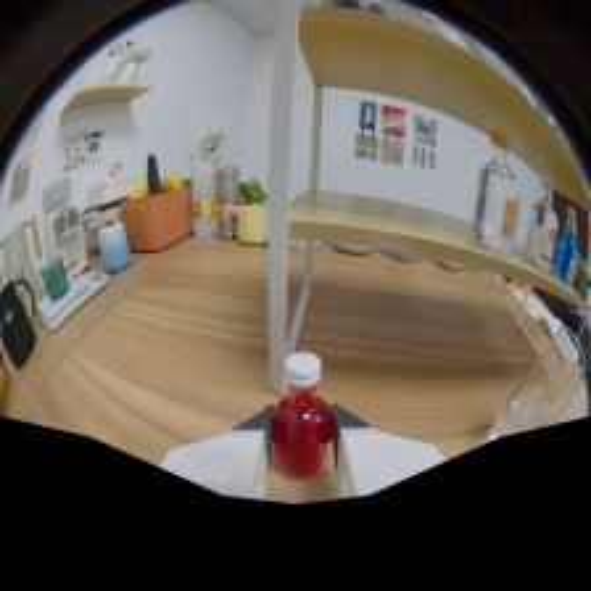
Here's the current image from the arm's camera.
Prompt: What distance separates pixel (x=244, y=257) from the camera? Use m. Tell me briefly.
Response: From the lens, pixel (x=244, y=257) is about 0.487m away.

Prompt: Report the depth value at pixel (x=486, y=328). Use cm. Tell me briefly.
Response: The estimated depth of pixel (x=486, y=328) from the camera is 29.5cm.

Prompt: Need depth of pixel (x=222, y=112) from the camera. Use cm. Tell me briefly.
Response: Pixel (x=222, y=112) lies at roughly 113.7cm from the camera.

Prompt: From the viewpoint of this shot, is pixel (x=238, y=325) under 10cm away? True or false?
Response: False

